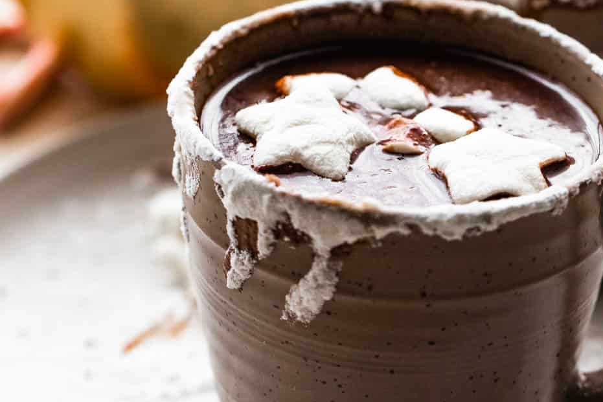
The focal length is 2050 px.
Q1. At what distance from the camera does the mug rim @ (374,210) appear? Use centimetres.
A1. The mug rim @ (374,210) appears at a camera distance of 36.8 cm.

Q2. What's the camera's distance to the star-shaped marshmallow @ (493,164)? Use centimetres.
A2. The star-shaped marshmallow @ (493,164) has a depth from the camera of 39.3 cm.

